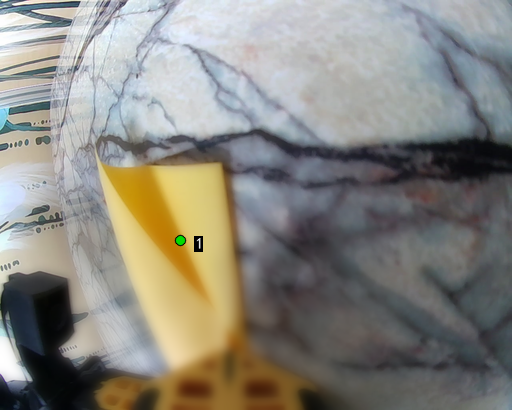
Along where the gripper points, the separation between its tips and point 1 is 0.8 inches.
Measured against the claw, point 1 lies left.
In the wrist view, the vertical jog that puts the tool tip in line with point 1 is 1.2 inches up.
